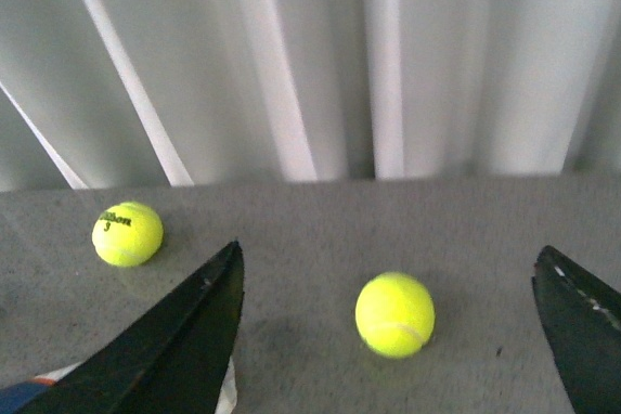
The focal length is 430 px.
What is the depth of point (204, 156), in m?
0.568
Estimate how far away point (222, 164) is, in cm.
58.8
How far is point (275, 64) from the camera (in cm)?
45.6
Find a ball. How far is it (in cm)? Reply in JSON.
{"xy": [396, 315], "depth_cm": 34.9}
